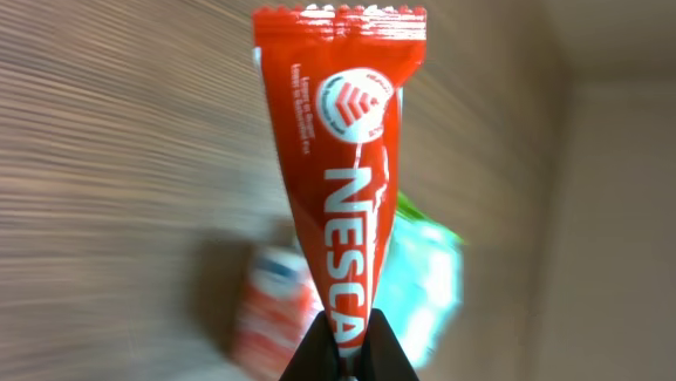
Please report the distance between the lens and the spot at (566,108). Around 75.9 centimeters.
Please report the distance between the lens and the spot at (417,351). Around 26.7 centimeters.
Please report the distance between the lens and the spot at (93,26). Around 15.2 centimeters.
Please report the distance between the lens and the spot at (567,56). Around 71.0 centimeters.
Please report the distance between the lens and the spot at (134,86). Around 16.5 centimeters.
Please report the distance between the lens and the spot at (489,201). Around 49.1 centimeters.
